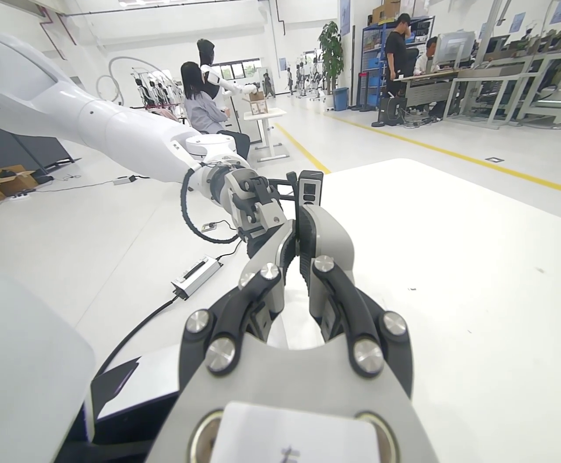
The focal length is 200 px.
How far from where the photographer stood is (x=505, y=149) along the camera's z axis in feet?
7.327

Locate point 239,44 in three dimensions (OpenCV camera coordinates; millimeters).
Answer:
(-1513, -4459, 5055)

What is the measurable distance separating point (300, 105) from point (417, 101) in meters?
3.361

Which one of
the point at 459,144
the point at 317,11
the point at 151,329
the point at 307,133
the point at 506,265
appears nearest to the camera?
the point at 506,265

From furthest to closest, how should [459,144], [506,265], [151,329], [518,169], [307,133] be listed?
1. [307,133]
2. [459,144]
3. [518,169]
4. [151,329]
5. [506,265]

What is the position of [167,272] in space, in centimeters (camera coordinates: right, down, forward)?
(-89.5, 38.6, 133.6)

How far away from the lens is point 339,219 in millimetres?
482

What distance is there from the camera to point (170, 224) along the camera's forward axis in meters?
1.839

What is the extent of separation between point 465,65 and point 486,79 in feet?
2.810

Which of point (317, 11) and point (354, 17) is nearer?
point (354, 17)

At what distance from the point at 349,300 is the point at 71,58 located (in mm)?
7437

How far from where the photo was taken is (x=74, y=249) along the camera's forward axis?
5.562 ft

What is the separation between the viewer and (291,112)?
550.9 centimetres

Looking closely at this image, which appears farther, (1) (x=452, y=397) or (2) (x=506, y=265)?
(2) (x=506, y=265)

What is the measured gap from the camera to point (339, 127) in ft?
13.113

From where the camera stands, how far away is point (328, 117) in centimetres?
487.1

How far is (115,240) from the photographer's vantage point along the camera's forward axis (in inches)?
68.31

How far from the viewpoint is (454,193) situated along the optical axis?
50.5cm

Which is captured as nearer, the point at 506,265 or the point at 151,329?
the point at 506,265

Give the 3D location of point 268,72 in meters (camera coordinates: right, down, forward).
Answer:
(-0.828, -4.048, 5.468)

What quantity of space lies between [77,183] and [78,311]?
3.218m

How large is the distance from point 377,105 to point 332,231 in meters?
5.364

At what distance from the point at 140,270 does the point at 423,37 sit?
594.6 centimetres
